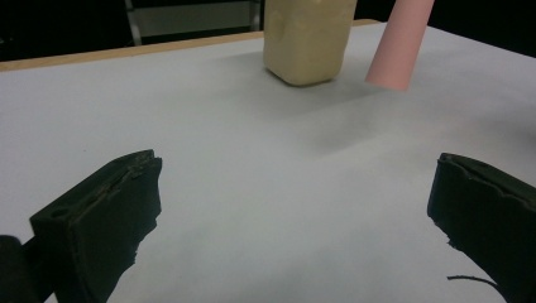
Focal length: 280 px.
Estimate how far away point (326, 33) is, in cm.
29.7
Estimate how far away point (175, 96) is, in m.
0.299
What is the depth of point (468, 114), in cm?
30.7
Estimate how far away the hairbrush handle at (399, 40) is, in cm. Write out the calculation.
Actual size ≈ 2.6 cm
Edge pixels: (382, 36), (420, 47)
Apparent size = √((420 − 382)² + (47 − 36)²) = 40 px
Depth = focal length × actual size / apparent size = 280 × 2.6 / 40 = 18.2 cm
